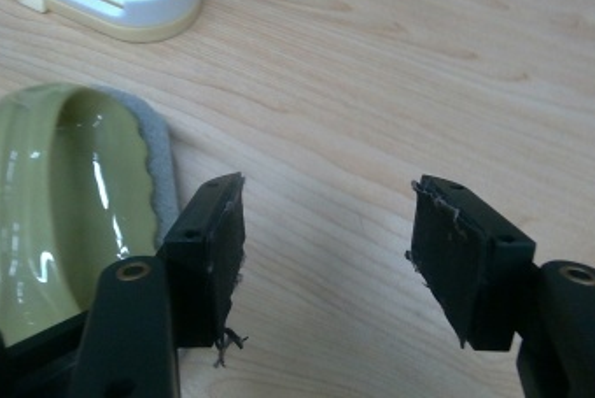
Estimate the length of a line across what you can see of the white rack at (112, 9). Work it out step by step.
True span ≈ 9.5 cm
Edges: (32, 9), (198, 9)
Span in pixels = 198 - 32 = 166 px
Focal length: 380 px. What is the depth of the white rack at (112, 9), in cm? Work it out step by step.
Distance from the camera = focal length * true span / span in pixels = 380 * 9.5 / 166 = 21.7 cm
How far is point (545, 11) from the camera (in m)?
0.265
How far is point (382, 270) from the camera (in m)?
0.172
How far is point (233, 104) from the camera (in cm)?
20.4
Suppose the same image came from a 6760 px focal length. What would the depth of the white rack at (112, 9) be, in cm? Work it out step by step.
Distance from the camera = focal length * true span / span in pixels = 6760 * 9.5 / 166 = 386.9 cm
